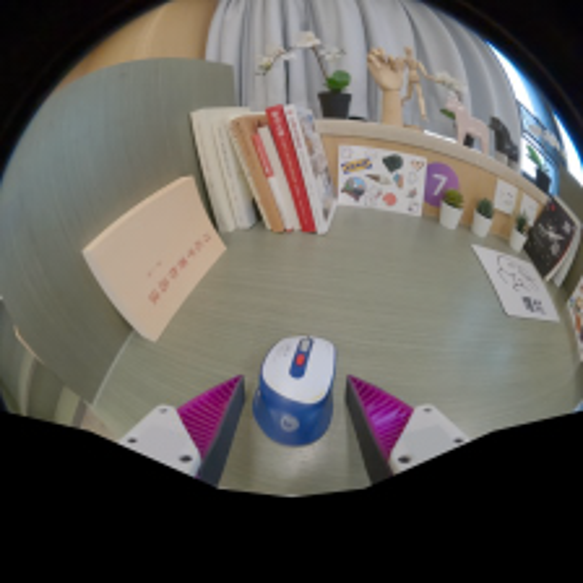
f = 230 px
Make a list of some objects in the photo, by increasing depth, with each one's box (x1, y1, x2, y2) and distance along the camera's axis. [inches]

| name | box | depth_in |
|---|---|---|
| blue and white mouse | [252, 336, 336, 445] | 6.2 |
| beige paper folder | [83, 177, 226, 341] | 9.7 |
| book | [265, 104, 318, 232] | 10.9 |
| book | [229, 112, 284, 232] | 11.6 |
| book | [258, 125, 302, 232] | 12.0 |
| book | [190, 109, 237, 232] | 14.3 |
| book | [284, 104, 338, 234] | 15.1 |
| small potted plant | [440, 190, 463, 229] | 15.5 |
| purple round sticker | [424, 161, 458, 206] | 15.7 |
| book | [211, 107, 258, 229] | 16.7 |
| sticker sheet | [338, 146, 427, 216] | 17.8 |

